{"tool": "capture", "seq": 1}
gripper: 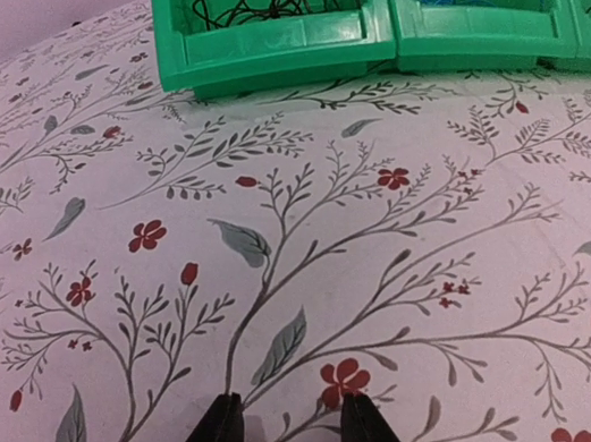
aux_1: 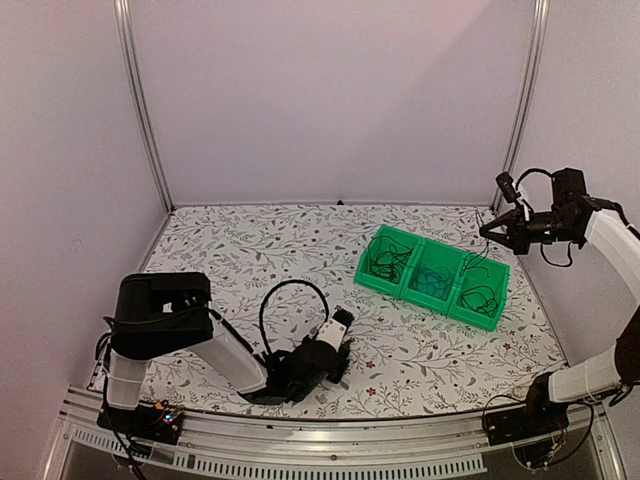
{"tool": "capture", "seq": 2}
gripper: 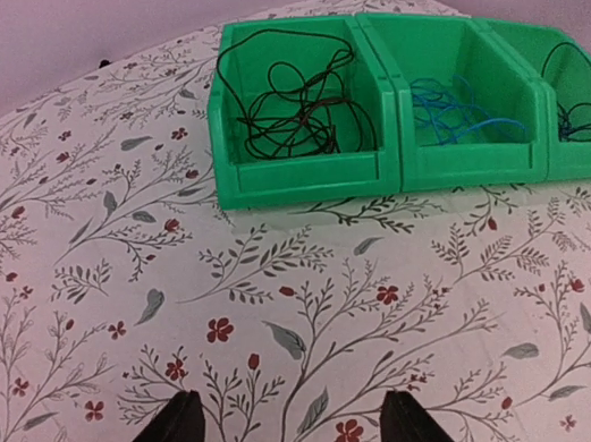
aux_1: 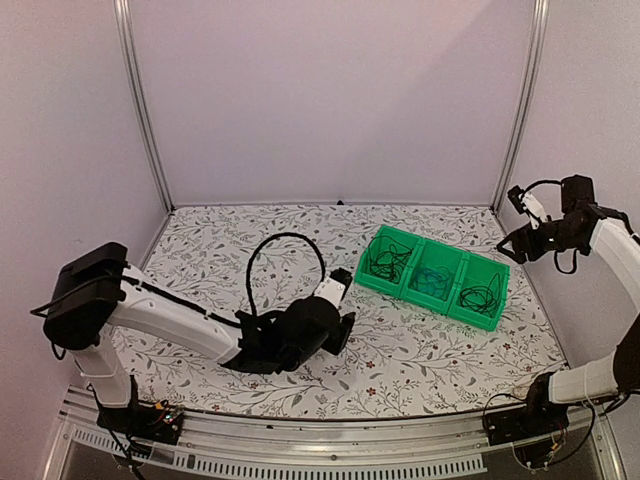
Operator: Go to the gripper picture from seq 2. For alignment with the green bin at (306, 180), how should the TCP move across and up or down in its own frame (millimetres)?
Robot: Right by 9 millimeters; up by 0 millimeters
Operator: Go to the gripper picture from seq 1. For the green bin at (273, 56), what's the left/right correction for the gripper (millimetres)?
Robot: Left by 9 millimeters
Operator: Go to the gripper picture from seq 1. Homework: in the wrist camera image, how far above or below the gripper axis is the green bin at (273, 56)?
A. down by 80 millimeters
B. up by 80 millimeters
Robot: B.
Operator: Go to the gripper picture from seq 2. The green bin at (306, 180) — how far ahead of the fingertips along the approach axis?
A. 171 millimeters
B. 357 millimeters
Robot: A.
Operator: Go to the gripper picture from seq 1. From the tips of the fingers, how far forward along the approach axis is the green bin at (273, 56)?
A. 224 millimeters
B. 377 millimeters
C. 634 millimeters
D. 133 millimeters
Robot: D.
